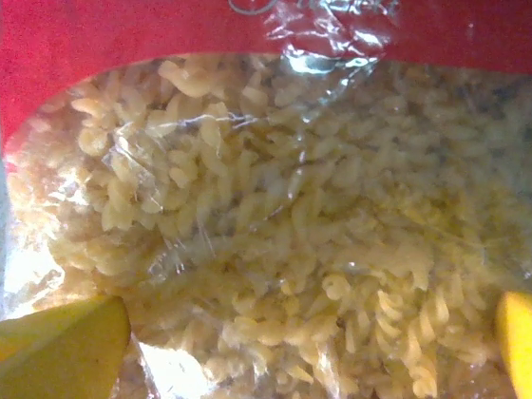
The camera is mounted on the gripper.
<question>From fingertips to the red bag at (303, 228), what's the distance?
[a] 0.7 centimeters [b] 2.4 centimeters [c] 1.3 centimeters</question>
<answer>b</answer>
